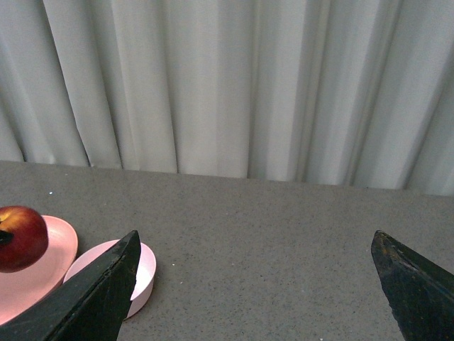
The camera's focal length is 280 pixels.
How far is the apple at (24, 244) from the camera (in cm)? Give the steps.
True span ~ 8.1 cm
Endpoints: (24, 207), (24, 268)
Apparent span = 268 - 207 = 61 px
Depth = focal length * true span / apparent span = 280 * 8.1 / 61 = 37.2 cm
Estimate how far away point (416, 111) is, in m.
0.581
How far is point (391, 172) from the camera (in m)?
0.665
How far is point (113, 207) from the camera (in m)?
0.594
